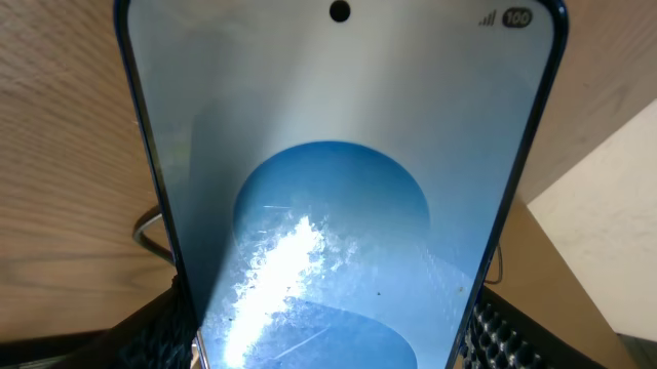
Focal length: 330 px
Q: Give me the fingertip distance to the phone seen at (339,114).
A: 0.057 m.
